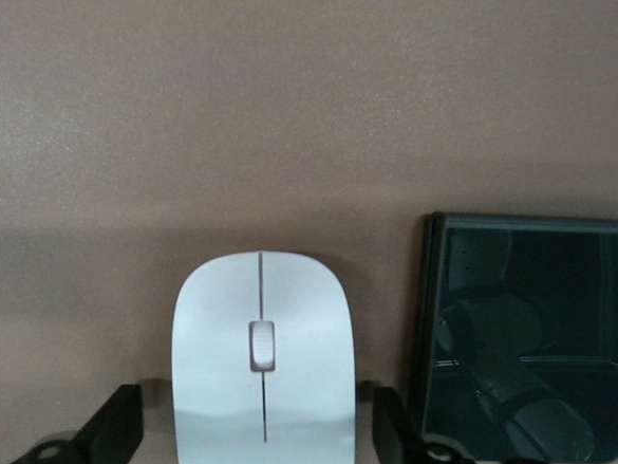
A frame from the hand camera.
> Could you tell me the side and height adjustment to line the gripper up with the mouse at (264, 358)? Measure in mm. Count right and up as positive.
+5, +35
